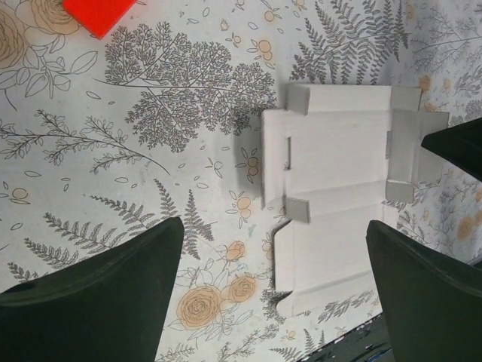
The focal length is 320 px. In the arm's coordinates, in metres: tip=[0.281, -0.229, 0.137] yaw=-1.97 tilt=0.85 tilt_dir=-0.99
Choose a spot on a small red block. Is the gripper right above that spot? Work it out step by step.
Small red block: at (96, 14)
Spot straight below the gripper: (190, 180)
Offset right in the picture ≈ -0.056 m
Offset up in the picture ≈ 0.110 m
Picture right, in the arm's axes = (cos(yaw), sin(yaw)) = (cos(-1.97), sin(-1.97)) = (-0.389, -0.921)
Picture up, in the arm's axes = (-sin(yaw), cos(yaw)) = (0.921, -0.389)
Move = offset right × picture right + offset up × picture up = -0.056 × (-0.389, -0.921) + 0.110 × (0.921, -0.389) = (0.123, 0.009) m
Goal = tip + move = (0.281, -0.229) + (0.123, 0.009) = (0.404, -0.220) m
Distance to move = √(0.123² + 0.009²) = 0.123 m
Lined up (within 0.02 m)? 0.123 ≥ 0.02, so no
